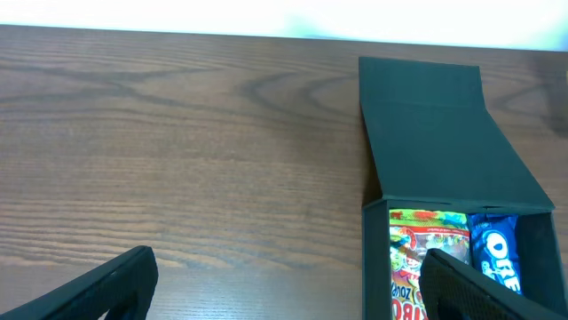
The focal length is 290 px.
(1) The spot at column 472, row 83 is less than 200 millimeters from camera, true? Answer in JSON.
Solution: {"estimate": false}
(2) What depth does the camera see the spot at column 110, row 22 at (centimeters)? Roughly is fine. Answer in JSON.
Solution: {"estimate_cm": 46}
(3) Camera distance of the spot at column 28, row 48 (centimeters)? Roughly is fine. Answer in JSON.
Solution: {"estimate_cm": 44}
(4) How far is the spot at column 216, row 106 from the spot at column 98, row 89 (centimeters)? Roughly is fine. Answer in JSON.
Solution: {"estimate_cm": 18}
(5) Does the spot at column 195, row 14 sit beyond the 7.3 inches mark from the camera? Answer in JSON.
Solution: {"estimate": true}
